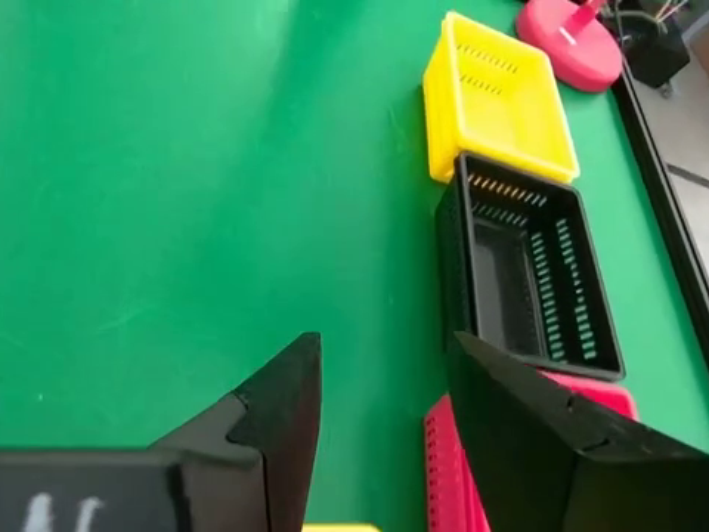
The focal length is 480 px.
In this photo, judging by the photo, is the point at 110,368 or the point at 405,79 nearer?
the point at 110,368

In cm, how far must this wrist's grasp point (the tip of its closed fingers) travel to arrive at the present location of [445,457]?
17.6

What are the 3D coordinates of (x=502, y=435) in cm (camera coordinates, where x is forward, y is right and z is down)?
(7.9, 2.4, 2.8)

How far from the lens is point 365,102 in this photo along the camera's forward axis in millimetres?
412

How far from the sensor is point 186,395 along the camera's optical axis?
0.814 ft

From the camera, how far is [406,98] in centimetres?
43.7

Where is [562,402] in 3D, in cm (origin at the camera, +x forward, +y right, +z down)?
(7.2, 3.1, 2.0)

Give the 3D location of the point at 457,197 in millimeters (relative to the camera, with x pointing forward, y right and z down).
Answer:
(326, 69, -46)

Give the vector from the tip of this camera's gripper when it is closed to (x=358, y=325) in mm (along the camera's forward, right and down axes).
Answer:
(200, -5, 20)

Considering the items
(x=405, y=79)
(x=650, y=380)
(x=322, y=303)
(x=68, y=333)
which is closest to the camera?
(x=68, y=333)

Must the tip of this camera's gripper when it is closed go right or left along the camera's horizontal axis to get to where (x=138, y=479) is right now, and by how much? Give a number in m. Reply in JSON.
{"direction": "left", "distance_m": 0.023}

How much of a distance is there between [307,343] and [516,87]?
440 mm

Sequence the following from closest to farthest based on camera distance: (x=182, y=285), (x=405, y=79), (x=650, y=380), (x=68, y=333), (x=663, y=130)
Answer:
1. (x=68, y=333)
2. (x=182, y=285)
3. (x=650, y=380)
4. (x=405, y=79)
5. (x=663, y=130)

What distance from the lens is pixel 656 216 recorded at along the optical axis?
1.670ft

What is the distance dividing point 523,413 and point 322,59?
0.403 metres

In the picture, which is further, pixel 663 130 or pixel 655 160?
pixel 663 130

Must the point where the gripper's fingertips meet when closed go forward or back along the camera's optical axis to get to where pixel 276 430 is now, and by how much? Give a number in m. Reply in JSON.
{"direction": "back", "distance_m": 0.047}

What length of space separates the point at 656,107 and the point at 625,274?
2592 mm

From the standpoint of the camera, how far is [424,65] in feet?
1.547

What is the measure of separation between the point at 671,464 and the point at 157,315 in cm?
25.6

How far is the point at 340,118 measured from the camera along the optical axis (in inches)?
15.38

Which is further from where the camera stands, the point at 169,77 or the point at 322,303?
the point at 169,77

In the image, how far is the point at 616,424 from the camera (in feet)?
0.213

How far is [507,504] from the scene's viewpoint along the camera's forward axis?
0.078m

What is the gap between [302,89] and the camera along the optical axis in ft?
1.275

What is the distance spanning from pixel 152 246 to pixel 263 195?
0.271ft

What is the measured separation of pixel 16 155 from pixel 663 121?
290.2cm
